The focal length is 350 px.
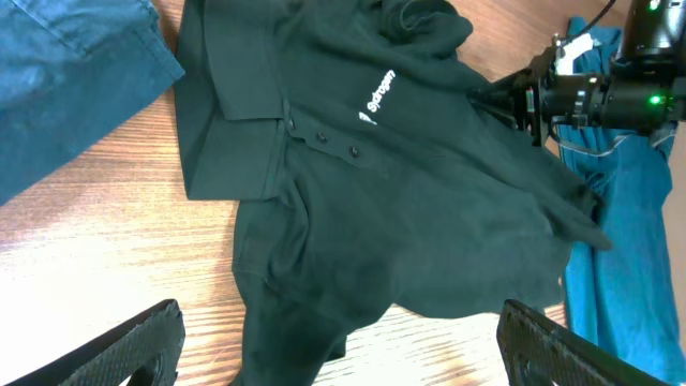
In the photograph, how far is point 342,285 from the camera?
32.7cm

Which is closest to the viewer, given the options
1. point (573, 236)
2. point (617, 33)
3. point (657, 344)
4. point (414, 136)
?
point (414, 136)

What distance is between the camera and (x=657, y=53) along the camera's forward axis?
32.3cm

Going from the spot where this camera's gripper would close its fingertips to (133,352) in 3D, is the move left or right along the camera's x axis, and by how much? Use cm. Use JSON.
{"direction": "left", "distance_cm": 4.4}

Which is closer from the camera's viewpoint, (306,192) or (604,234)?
(306,192)

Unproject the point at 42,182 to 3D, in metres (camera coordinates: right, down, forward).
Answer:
(-0.211, -0.008, 0.241)

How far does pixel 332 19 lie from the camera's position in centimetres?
36.9

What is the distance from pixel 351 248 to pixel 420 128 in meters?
0.178

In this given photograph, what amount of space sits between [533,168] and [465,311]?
250mm

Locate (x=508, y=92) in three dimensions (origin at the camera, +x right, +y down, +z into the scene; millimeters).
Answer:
(198, -121, 416)

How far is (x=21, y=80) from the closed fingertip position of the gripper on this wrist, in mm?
167

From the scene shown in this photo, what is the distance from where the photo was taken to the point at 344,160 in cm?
36.3

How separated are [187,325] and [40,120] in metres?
0.177

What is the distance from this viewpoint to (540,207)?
0.525 metres

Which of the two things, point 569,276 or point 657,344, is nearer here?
point 569,276

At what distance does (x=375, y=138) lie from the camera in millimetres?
386

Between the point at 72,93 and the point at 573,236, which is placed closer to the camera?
the point at 72,93

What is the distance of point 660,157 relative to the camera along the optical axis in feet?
2.148

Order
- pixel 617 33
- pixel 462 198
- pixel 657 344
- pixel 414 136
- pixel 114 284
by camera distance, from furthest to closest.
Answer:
pixel 617 33
pixel 657 344
pixel 462 198
pixel 414 136
pixel 114 284

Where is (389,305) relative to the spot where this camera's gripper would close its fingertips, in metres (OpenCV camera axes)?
(0.047, 0.079, 0.256)

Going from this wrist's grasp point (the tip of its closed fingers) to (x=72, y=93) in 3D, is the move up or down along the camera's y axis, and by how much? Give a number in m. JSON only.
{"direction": "up", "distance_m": 0.091}

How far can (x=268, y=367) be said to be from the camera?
287 millimetres

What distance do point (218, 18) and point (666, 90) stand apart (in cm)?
41.6

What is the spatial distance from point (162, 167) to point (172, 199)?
27 mm

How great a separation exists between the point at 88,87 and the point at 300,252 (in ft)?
0.646

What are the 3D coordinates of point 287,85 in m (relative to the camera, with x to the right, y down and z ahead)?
(-0.054, -0.105, 0.338)

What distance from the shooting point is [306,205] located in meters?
0.331
